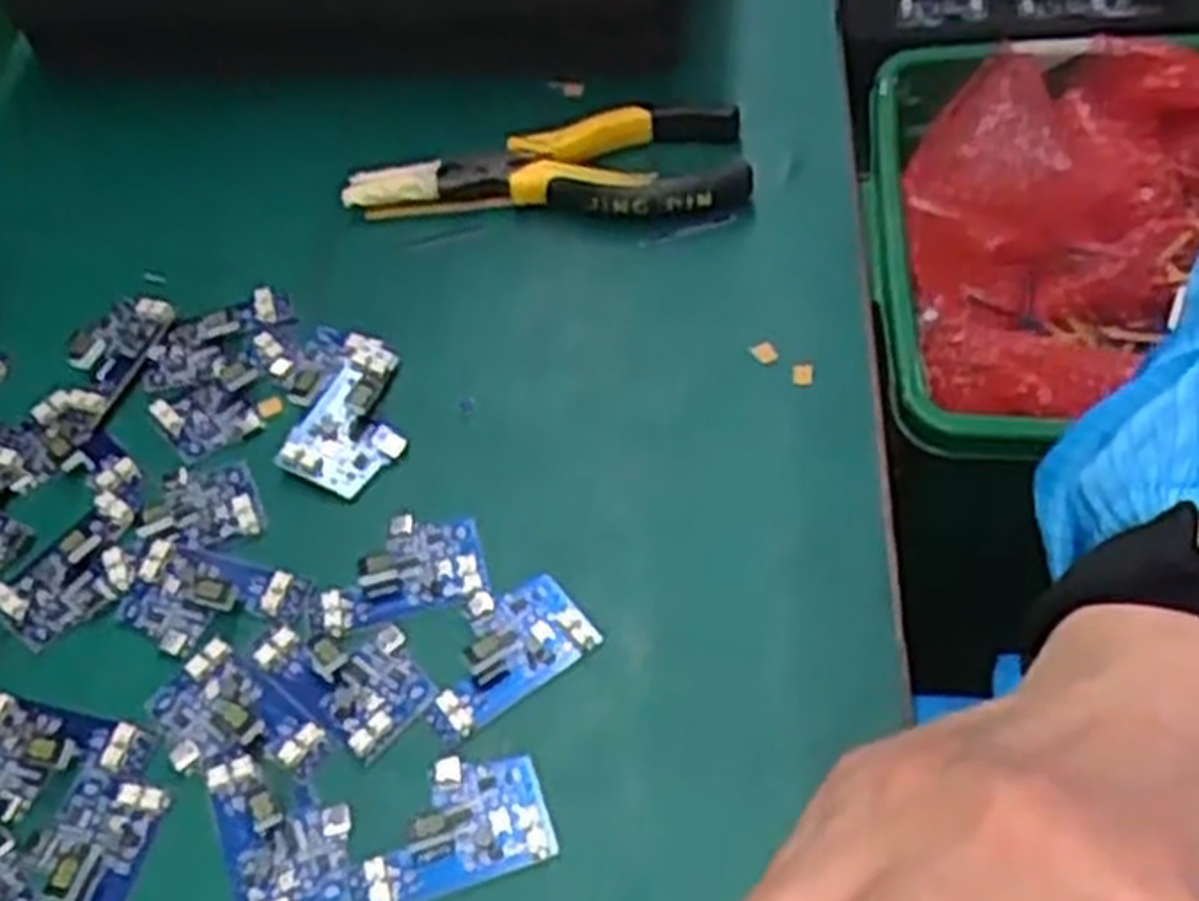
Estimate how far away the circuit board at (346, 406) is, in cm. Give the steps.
Opposite edges: (397, 356), (319, 488)
Actual size across the view ~ 5.5 cm
Size in pixels = sqrt((397 - 319)**2 + (488 - 356)**2) = 153 px
Focal length ~ 1270 px
Distance from the camera = focal length * actual size / size in pixels = 1270 * 5.5 / 153 = 45.7 cm
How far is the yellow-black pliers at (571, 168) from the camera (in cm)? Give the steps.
Opposite edges: (342, 186), (753, 184)
Actual size across the view ~ 16.8 cm
Size in pixels = sqrt((753 - 342)**2 + (186 - 184)**2) = 411 px
Distance from the camera = focal length * actual size / size in pixels = 1270 * 16.8 / 411 = 51.9 cm
